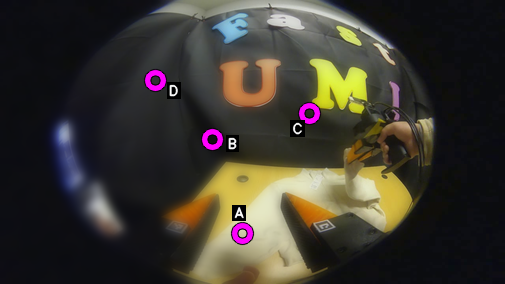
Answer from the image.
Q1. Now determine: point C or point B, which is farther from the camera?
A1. Point B.

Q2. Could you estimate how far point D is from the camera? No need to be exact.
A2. Roughly 44 cm.

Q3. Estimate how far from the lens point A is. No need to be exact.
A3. Roughly 26 cm.

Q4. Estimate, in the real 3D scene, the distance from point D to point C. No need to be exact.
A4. Roughly 81 cm.

